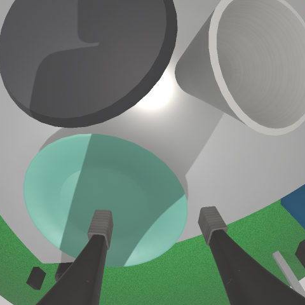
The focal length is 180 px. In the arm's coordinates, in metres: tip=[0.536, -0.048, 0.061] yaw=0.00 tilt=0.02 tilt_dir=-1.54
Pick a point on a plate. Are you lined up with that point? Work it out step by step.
Plate: at (105, 184)
Spot straight below the gripper: (149, 159)
Gap right in the picture ≈ -0.048 m
Gap up in the picture ≈ -0.038 m
Picture right, in the arm's axes = (cos(yaw), sin(yaw)) = (cos(0.00), sin(0.00)) = (1.000, 0.000)
Picture up, in the arm's axes = (-sin(yaw), cos(yaw)) = (0.000, 1.000)
Move = gap right × picture right + gap up × picture up = -0.048 × (1.000, 0.000) + (-0.038) × (0.000, 1.000) = (-0.048, -0.038) m
New position = tip + move = (0.536, -0.048) + (-0.048, -0.038) = (0.488, -0.086) m
Distance to move = √((-0.048)² + (-0.038)²) = 0.061 m
Lined up (within 0.02 m)? 0.061 ≥ 0.02, so no
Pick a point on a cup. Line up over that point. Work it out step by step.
Cup: at (253, 65)
Spot straight below the gripper: (149, 159)
Gap right in the picture ≈ 0.072 m
Gap up in the picture ≈ 0.087 m
Picture right, in the arm's axes = (cos(yaw), sin(yaw)) = (cos(0.00), sin(0.00)) = (1.000, 0.000)
Picture up, in the arm's axes = (-sin(yaw), cos(yaw)) = (0.000, 1.000)
Move = gap right × picture right + gap up × picture up = 0.072 × (1.000, 0.000) + 0.087 × (0.000, 1.000) = (0.072, 0.087) m
New position = tip + move = (0.536, -0.048) + (0.072, 0.087) = (0.608, 0.039) m
Distance to move = √(0.072² + 0.087²) = 0.113 m
Lined up before the move (within 0.02 m)? 0.113 ≥ 0.02, so no
